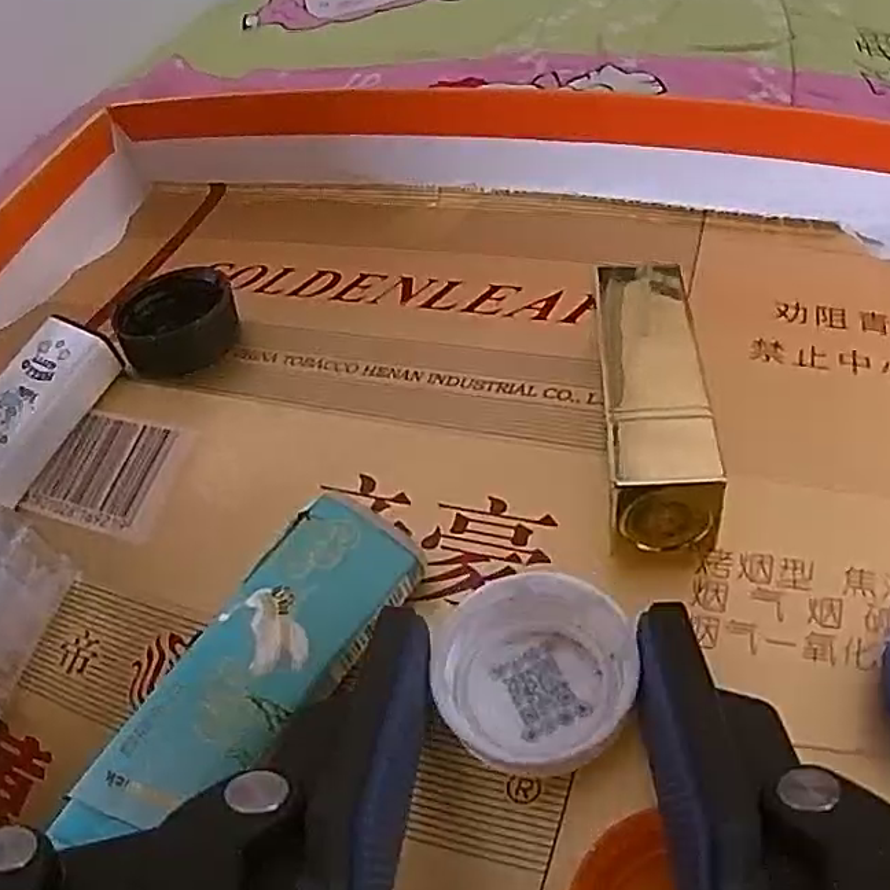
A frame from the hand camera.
Would the white cap at pixel x=539, y=672 lead if the white cap at pixel x=539, y=672 and the black cap at pixel x=179, y=322 got reeled in toward the camera together?
Options: yes | no
yes

Was the camera aimed too far right to have the teal box at pixel x=261, y=662 centred?
Options: yes | no
yes

Would swinging the camera right bring the black cap at pixel x=179, y=322 closer to the middle of the image?
Options: yes | no
no

Is the sign of range_to(the white cap at pixel x=539, y=672) minus range_to(the black cap at pixel x=179, y=322) positive or negative?
Options: negative | positive
negative

